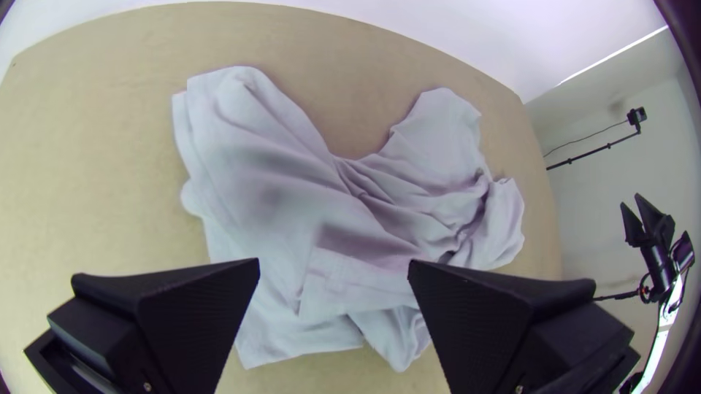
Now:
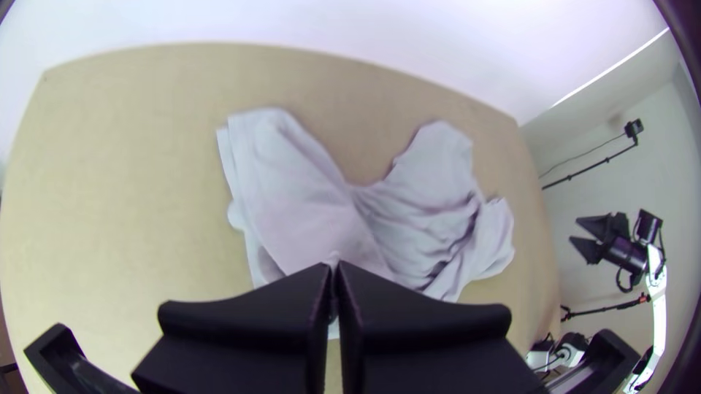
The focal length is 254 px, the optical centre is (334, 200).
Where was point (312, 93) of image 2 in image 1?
[293, 52]
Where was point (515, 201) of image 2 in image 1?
[522, 182]
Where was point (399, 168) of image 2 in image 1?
[397, 139]
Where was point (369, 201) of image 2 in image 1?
[361, 176]
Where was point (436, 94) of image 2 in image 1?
[437, 60]
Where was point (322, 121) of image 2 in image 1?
[303, 82]
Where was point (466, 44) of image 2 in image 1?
[470, 8]
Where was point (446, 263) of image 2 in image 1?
[454, 252]
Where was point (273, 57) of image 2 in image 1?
[249, 15]
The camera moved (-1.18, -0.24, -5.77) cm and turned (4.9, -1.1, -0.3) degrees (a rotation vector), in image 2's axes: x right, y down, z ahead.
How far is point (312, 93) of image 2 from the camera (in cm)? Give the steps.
In image 1: (293, 52)
Lens distortion: too large to triangulate
Estimated depth ~ 32.4 cm
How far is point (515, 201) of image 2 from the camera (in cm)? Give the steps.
In image 1: (522, 182)
Lens distortion: too large to triangulate
Estimated depth ~ 48.3 cm
